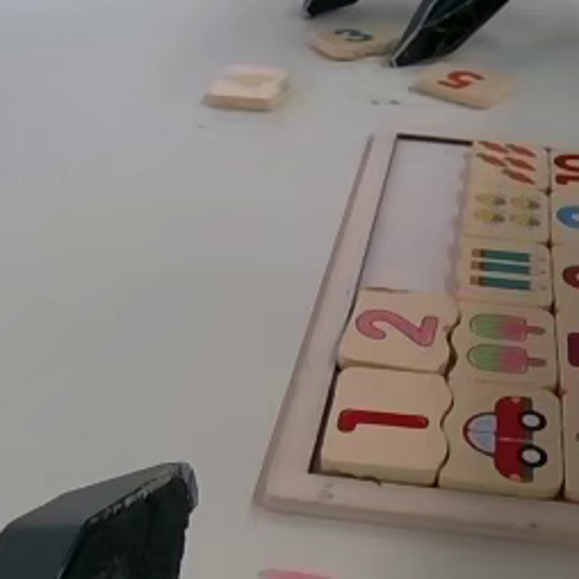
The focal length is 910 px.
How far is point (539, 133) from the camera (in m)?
0.360
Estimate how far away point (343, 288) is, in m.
0.262
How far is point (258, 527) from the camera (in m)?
0.192
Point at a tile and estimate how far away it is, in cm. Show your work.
Position in the image: (386, 420)
Endpoints: (330, 419), (441, 431)
Size in the image = √((441 - 330)² + (431 - 419)²) = 112 px
True size ≈ 2.7 cm
Depth = focal length × true size / size in the image = 910 × 2.7 / 112 = 21.9 cm
